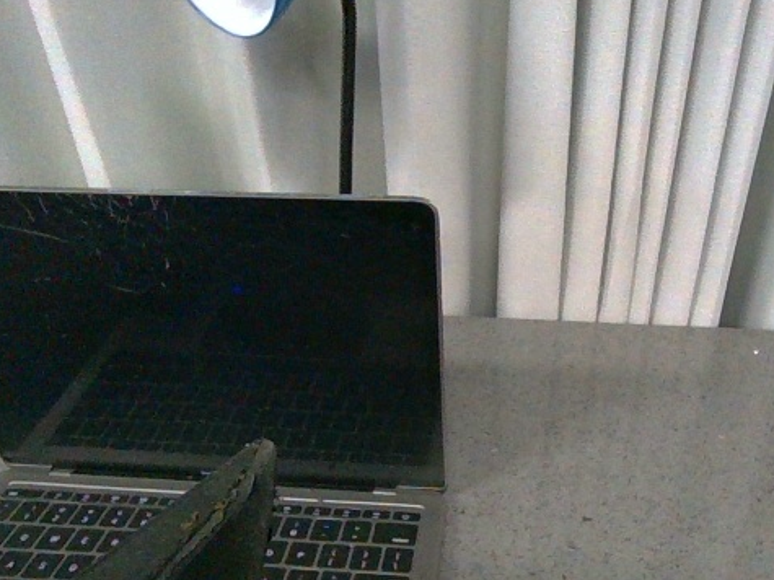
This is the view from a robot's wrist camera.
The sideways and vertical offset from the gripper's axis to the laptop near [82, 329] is 23.5 cm to the left and 12.1 cm down.
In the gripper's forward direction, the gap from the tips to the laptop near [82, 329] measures 23.6 cm.
